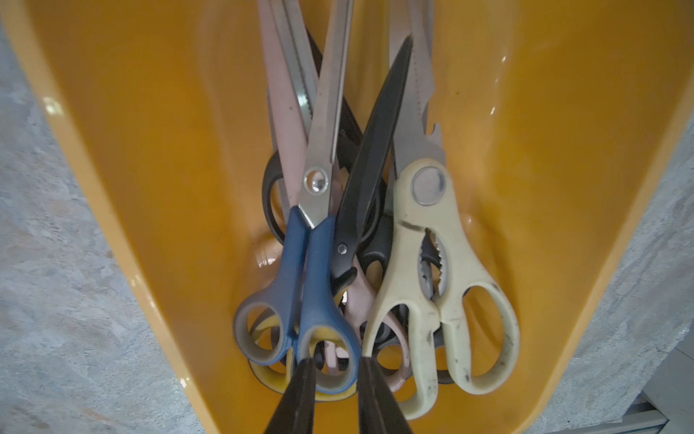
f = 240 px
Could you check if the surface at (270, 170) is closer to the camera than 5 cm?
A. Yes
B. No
B
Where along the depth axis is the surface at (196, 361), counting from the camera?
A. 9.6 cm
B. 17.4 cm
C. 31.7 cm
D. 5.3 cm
A
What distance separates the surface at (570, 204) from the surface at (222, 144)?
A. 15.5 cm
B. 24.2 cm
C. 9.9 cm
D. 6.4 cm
A
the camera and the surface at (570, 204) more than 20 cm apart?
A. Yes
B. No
B
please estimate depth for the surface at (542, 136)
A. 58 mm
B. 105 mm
B
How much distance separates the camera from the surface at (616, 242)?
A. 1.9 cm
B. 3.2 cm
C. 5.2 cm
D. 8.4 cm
D
